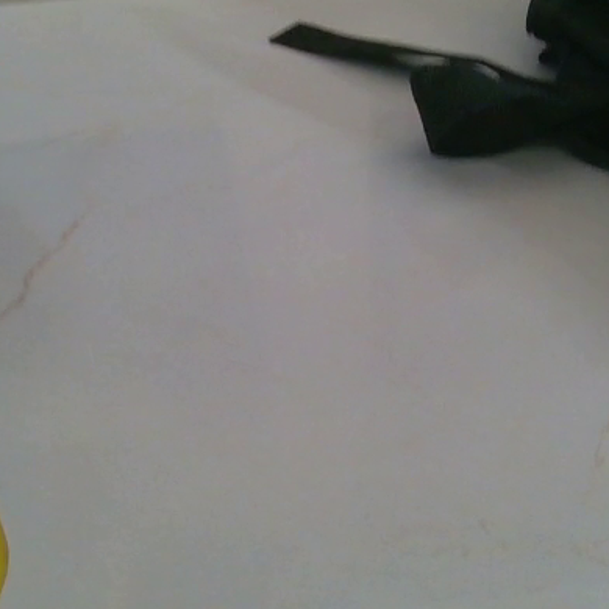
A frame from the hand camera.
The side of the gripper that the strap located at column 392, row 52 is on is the right.
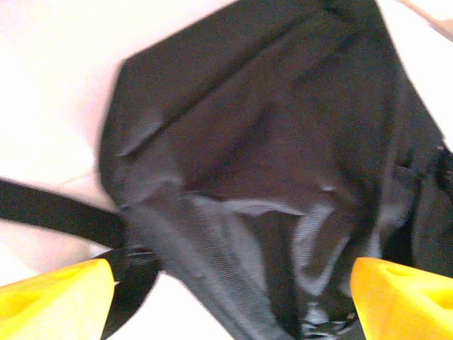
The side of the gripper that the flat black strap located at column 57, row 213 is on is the left.
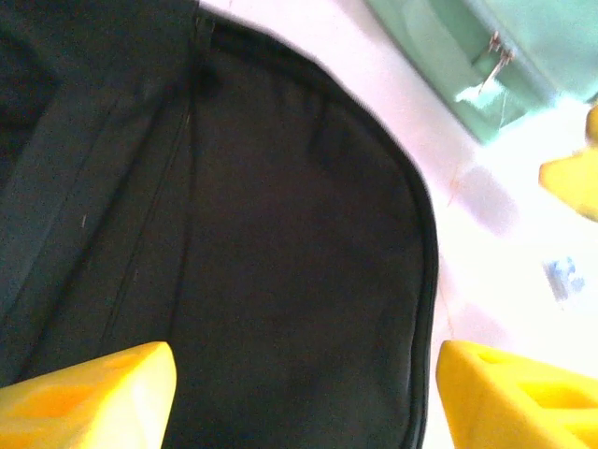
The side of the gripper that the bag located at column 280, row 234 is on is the left.
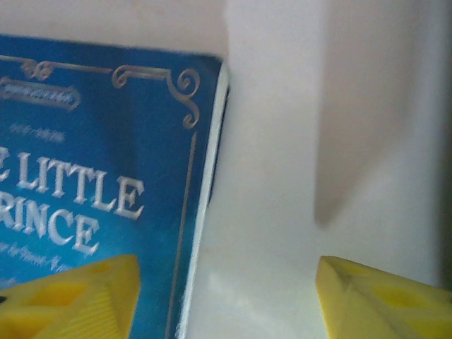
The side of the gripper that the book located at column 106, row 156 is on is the left.
